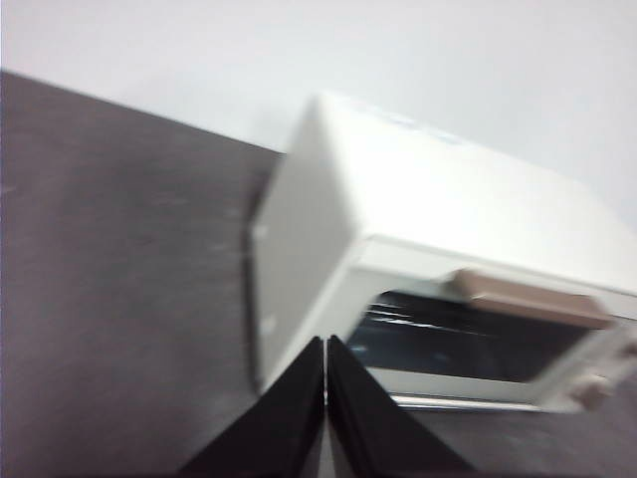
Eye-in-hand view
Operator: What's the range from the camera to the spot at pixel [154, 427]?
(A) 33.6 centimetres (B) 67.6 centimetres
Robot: A
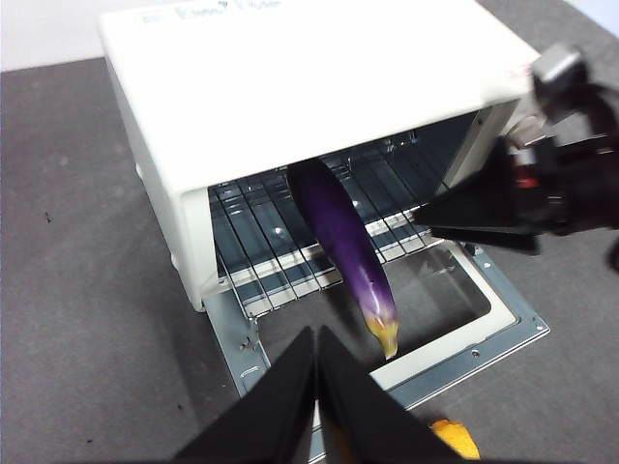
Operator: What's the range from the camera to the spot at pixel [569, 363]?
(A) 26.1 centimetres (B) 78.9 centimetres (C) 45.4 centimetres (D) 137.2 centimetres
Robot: C
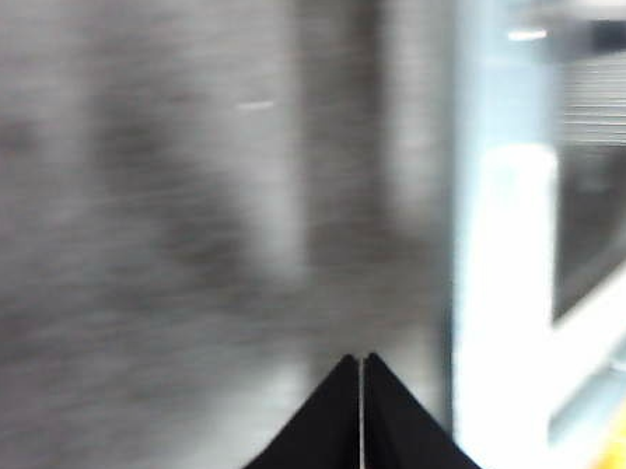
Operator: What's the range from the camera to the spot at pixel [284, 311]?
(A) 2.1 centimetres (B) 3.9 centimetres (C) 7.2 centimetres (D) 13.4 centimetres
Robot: D
